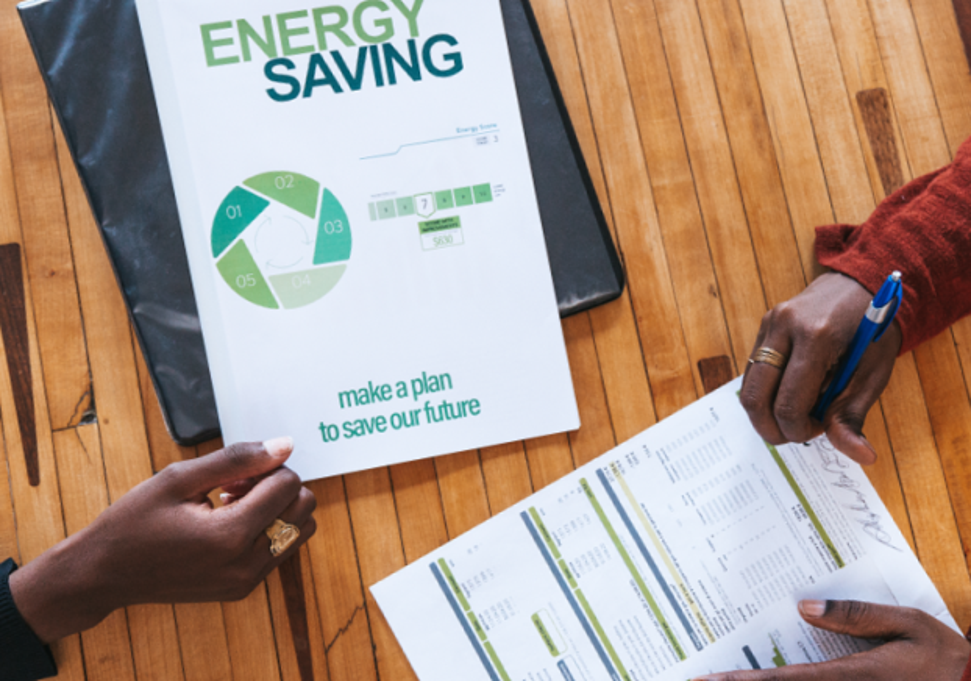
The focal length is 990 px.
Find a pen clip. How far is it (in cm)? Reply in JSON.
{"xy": [890, 311], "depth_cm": 54.5}
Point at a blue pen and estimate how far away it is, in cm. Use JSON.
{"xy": [864, 339], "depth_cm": 55.1}
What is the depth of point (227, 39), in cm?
61.9
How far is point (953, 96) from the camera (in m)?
0.653
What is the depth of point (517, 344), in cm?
62.6
